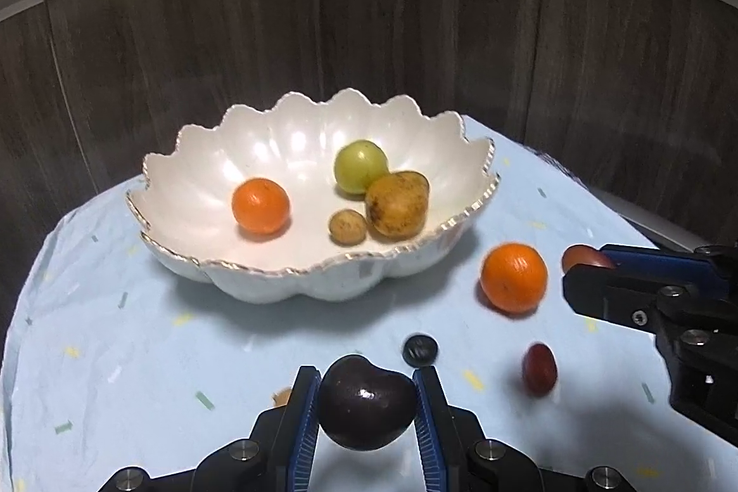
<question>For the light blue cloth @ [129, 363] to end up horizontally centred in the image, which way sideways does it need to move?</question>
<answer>Right</answer>
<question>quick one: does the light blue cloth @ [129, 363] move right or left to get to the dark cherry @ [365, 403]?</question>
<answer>Right</answer>
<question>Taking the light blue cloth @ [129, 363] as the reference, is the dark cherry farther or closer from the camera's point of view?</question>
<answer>Closer</answer>
